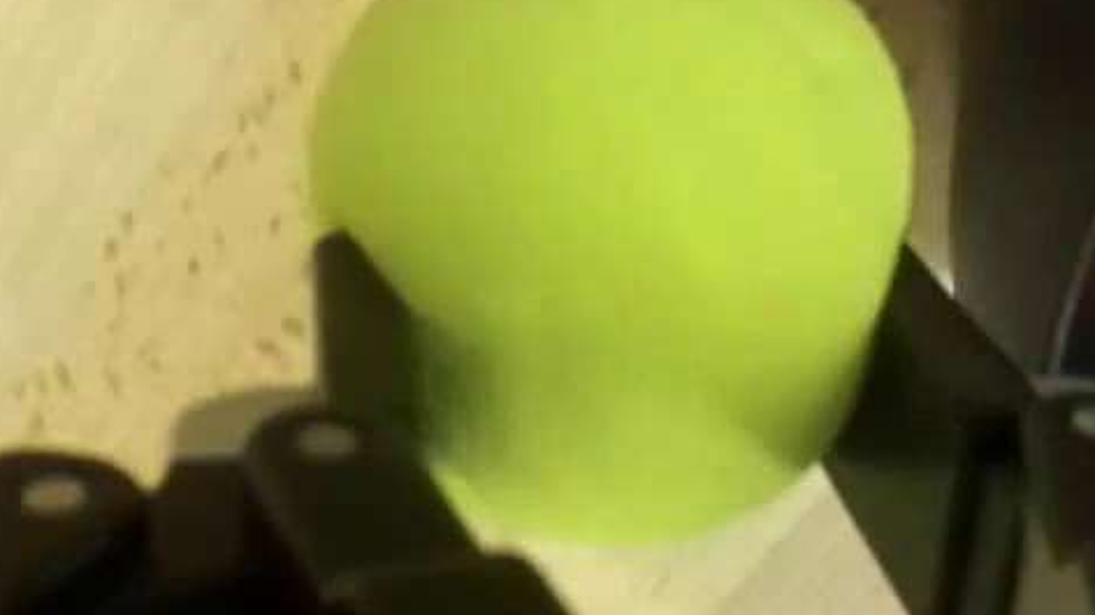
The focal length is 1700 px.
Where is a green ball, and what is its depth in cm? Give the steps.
Pixel: (606, 117)
Opposite edges: (411, 310), (899, 88)
Size in pixels = √((899 − 411)² + (310 − 88)²) = 536 px
True size ≈ 4.8 cm
Depth = focal length × true size ÷ size in pixels = 1700 × 4.8 ÷ 536 = 15.2 cm
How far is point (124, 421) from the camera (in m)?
0.24
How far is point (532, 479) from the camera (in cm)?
15.8
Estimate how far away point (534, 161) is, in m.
0.15
